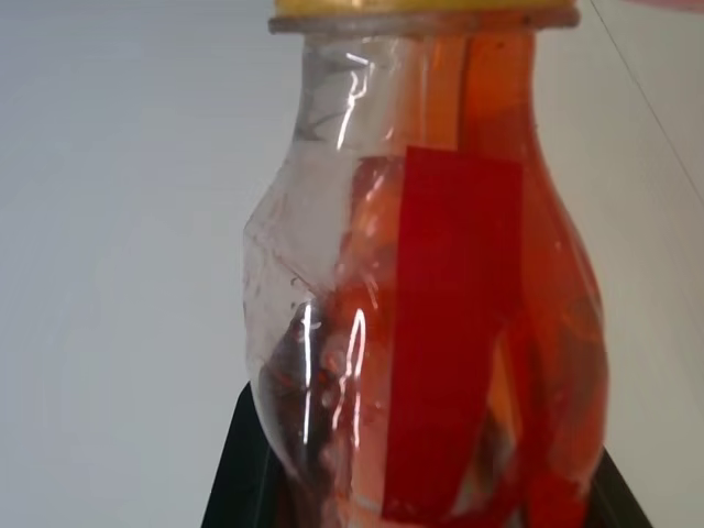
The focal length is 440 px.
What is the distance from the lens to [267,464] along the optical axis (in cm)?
5.9

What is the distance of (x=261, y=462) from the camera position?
6.0cm

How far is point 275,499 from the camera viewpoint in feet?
0.20

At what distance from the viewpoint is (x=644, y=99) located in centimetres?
26.5

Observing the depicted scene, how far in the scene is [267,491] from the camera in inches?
2.35

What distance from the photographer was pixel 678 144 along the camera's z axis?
0.25 meters
